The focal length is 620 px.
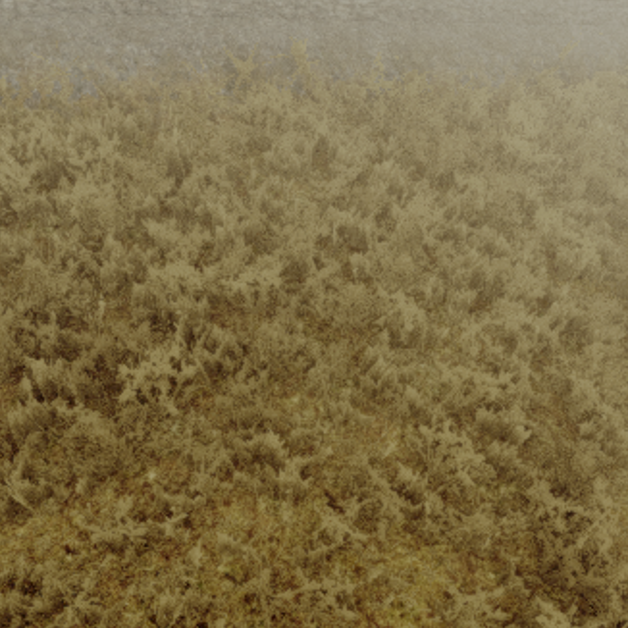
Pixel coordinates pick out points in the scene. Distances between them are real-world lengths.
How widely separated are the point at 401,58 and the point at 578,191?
307 centimetres

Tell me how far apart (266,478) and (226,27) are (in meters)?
6.10

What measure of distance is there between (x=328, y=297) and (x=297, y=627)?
2765mm

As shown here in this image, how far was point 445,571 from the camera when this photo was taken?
4.57 m

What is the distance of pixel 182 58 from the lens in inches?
312

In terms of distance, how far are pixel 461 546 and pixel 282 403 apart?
1946 mm

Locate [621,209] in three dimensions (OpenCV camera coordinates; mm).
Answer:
(3945, -1323, 7590)

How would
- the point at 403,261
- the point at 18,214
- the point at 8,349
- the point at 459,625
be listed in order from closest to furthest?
the point at 459,625
the point at 8,349
the point at 403,261
the point at 18,214

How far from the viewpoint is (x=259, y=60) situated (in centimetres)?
817

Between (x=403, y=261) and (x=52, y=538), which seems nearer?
(x=52, y=538)

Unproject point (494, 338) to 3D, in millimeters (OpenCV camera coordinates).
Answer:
(1887, 266, 6203)

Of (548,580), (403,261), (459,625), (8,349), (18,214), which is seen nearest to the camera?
(459,625)

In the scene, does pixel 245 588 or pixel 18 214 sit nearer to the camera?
pixel 245 588

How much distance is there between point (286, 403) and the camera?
5447mm

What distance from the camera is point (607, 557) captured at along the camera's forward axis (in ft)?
13.9

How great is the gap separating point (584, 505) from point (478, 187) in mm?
3778

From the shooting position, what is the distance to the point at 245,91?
8.02 m

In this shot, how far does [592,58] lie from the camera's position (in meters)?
9.54

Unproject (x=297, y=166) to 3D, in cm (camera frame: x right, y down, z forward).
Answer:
(-13, -165, 734)

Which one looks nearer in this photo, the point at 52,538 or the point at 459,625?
the point at 459,625

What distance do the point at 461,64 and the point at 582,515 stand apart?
6703mm

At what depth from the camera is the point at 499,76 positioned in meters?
9.03

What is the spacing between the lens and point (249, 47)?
8208 millimetres
